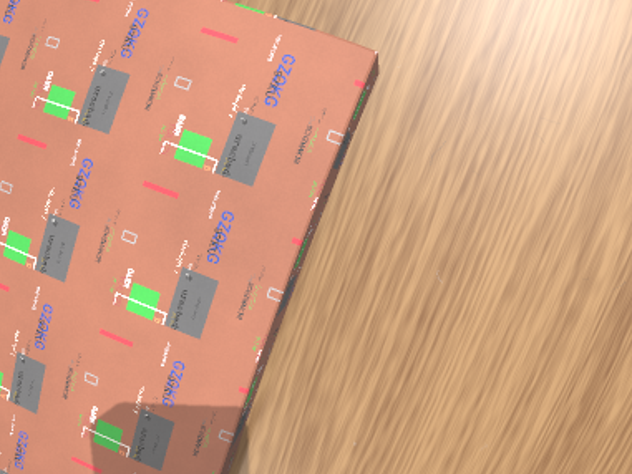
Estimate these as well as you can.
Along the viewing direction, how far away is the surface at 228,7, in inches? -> The camera is 7.3 inches from the surface at 228,7.
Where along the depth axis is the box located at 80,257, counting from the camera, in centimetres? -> I'd say 19.7 centimetres.
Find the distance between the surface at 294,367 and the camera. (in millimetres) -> Roughly 235 millimetres from the viewpoint.
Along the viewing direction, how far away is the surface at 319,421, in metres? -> 0.236 metres or so.
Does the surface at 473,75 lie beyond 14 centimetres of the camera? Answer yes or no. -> yes
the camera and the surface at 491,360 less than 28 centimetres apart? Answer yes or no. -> yes
